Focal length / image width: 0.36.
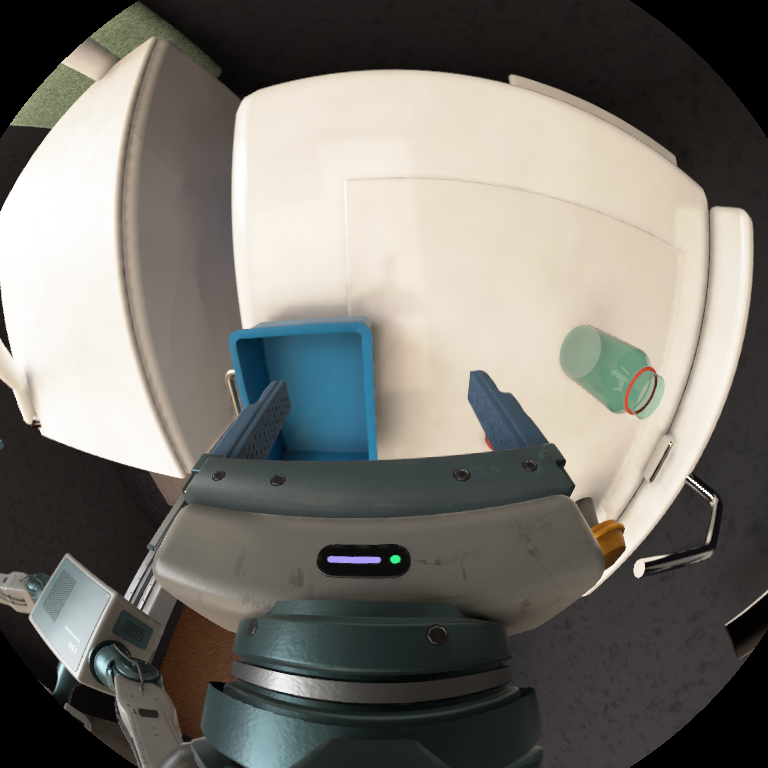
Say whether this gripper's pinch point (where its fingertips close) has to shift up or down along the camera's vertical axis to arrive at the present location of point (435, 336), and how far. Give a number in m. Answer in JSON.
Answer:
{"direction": "up", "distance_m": 0.056}

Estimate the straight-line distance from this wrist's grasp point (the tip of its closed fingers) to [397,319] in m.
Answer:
0.146

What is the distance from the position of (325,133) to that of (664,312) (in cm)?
53.4

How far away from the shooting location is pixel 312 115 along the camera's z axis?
19.1 centimetres

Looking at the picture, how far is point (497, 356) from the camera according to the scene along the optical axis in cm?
30.4

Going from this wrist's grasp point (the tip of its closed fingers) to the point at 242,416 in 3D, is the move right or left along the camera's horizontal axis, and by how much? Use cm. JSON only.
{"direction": "left", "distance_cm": 6.6}

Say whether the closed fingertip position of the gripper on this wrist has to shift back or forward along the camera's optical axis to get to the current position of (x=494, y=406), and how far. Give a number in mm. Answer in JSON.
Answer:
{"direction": "back", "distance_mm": 42}

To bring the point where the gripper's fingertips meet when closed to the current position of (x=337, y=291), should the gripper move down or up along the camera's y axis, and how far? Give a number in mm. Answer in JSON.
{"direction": "up", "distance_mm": 103}

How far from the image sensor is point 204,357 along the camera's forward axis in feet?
1.681

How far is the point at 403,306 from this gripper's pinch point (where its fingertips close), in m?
0.149

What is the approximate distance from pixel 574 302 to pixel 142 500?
137.27 inches

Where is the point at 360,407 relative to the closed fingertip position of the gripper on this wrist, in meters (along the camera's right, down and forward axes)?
(-0.024, 0.024, 0.161)

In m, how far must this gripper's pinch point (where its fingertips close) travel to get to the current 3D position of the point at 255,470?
0.100

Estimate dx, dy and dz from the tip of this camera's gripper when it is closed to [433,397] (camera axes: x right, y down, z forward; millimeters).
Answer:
(64, 13, 164)

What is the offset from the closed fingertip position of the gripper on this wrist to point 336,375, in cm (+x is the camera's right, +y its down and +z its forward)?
(-5.0, -1.3, 14.4)

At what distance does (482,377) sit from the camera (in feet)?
0.484

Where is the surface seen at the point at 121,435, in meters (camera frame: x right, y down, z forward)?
(-0.569, 0.112, 0.394)

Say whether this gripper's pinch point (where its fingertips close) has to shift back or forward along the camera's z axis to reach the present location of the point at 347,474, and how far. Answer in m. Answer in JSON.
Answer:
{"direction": "back", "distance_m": 0.092}

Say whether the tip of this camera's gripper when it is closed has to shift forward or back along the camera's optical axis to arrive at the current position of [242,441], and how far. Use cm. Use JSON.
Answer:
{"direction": "back", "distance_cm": 5.8}

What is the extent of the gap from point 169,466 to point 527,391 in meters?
0.643
